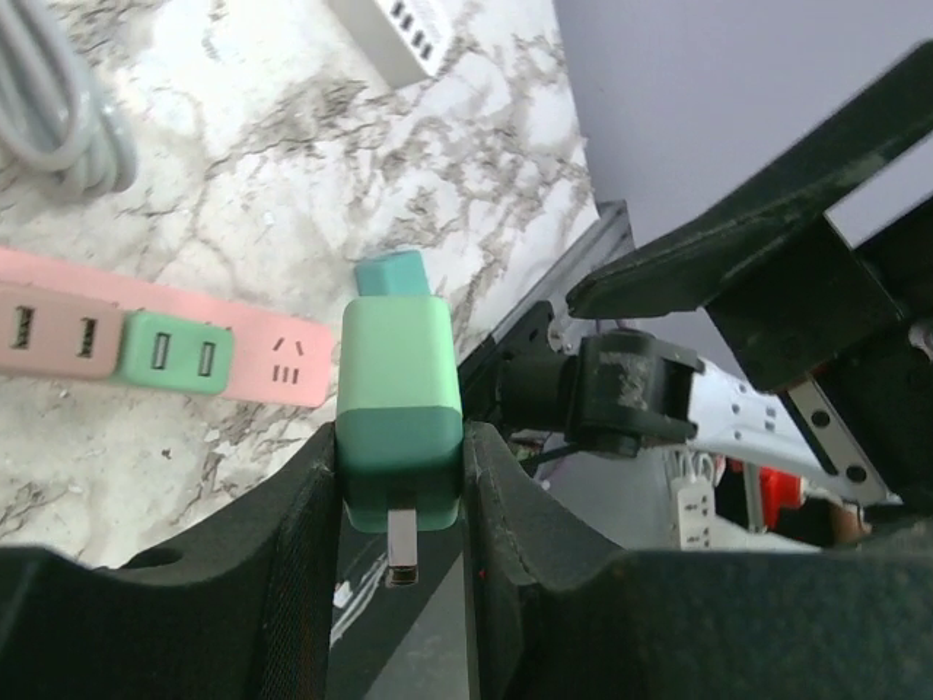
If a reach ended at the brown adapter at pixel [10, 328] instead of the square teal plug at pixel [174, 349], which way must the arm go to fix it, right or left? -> Right.
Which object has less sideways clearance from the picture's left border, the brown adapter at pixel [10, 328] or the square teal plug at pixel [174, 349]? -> The brown adapter.
